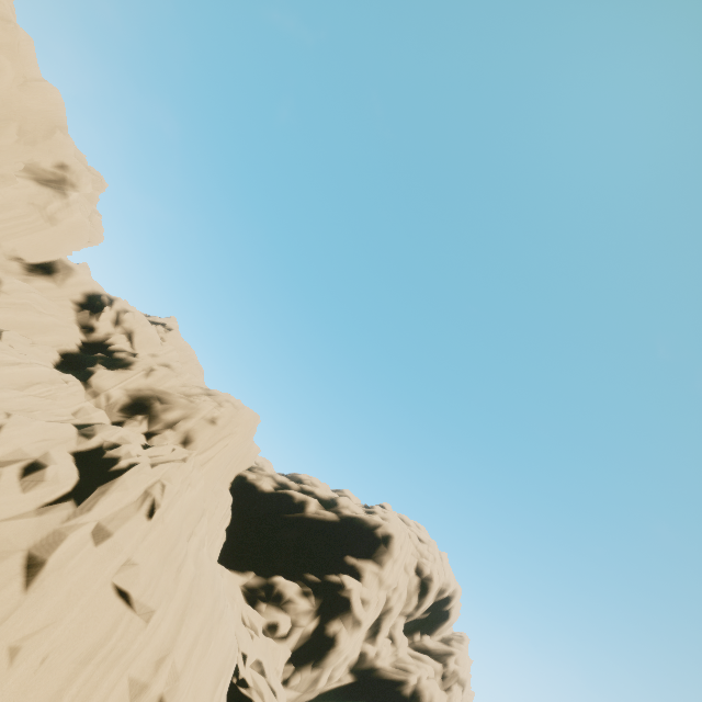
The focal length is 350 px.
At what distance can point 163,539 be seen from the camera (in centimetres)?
1377

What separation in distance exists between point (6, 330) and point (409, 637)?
135 feet

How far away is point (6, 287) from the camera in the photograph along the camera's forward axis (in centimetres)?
2262

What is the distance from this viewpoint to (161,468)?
16.4 meters

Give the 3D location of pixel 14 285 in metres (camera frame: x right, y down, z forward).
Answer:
(-22.09, -4.29, 23.06)

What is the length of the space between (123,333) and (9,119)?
1564cm

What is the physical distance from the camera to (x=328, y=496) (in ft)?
109

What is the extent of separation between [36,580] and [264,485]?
900 inches

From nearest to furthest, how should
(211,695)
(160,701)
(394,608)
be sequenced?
(160,701) < (211,695) < (394,608)

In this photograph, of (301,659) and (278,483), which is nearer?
(301,659)

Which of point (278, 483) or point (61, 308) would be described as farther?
point (278, 483)

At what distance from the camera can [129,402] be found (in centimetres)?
2188

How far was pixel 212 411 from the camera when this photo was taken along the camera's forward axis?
79.6 ft

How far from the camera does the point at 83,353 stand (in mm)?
25531

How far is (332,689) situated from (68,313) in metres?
35.9

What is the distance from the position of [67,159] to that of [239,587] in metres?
31.0

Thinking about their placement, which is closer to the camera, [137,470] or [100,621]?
[100,621]

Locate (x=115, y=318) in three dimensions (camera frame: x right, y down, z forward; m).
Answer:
(-20.41, -2.81, 30.45)

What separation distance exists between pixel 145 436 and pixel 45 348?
8.86 meters

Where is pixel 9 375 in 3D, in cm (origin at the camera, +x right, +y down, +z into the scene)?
(-1614, 117, 1658)

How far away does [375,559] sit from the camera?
97.4ft

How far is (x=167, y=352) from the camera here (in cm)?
3400

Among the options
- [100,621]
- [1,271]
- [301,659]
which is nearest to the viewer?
[100,621]
